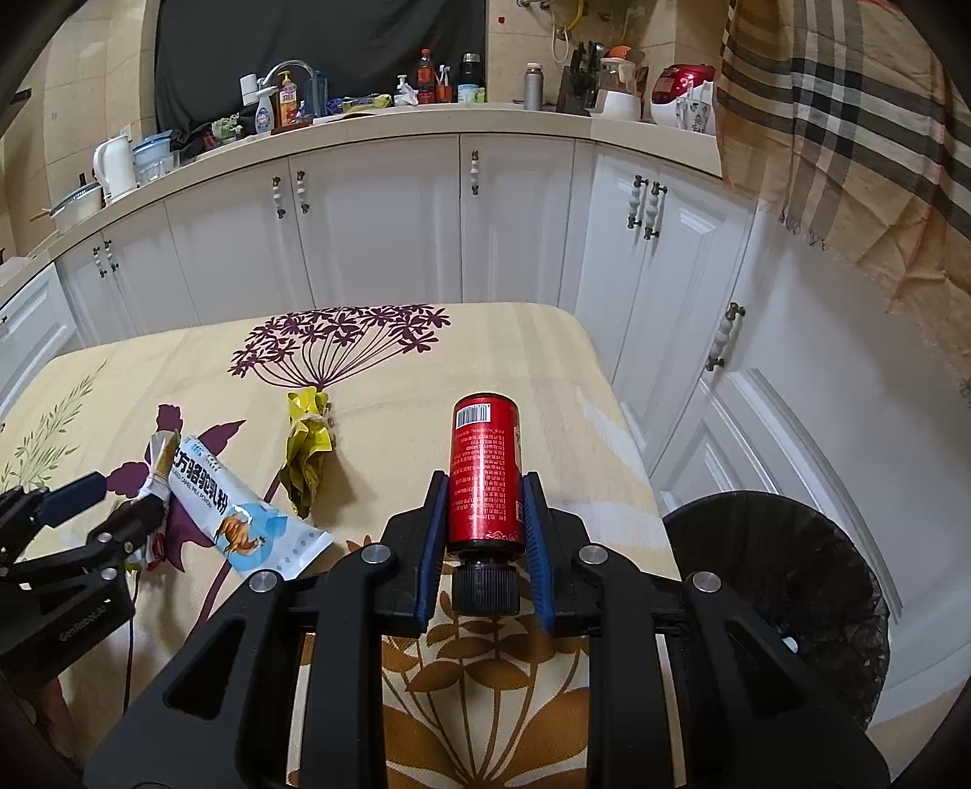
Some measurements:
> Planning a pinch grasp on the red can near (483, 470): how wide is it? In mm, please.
21 mm.
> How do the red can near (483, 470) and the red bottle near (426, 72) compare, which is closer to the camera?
The red can.
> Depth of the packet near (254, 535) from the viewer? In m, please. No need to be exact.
0.12 m.
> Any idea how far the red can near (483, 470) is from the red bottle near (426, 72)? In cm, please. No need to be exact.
155 cm.
